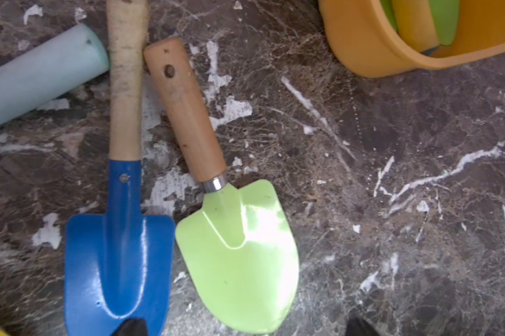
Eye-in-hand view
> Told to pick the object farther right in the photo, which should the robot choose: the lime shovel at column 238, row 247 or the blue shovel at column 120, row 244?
the lime shovel
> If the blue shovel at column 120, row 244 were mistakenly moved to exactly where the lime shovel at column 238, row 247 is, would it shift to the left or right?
right
